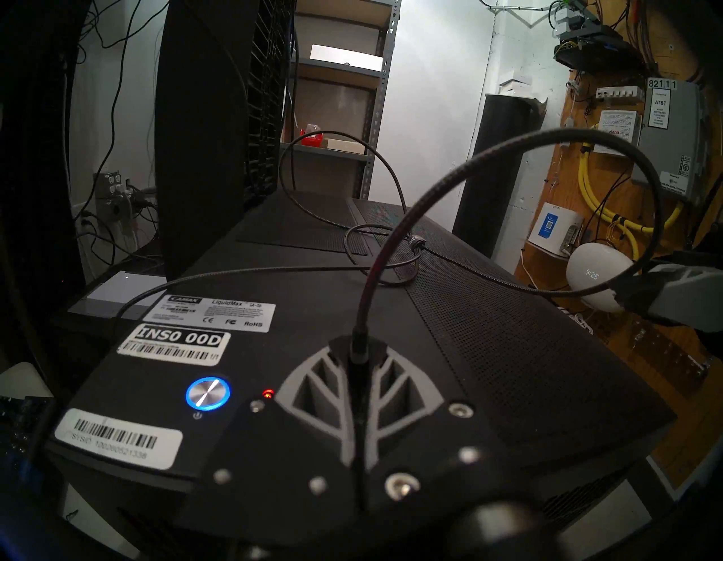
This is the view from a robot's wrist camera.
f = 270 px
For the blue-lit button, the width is 0.7 inches.
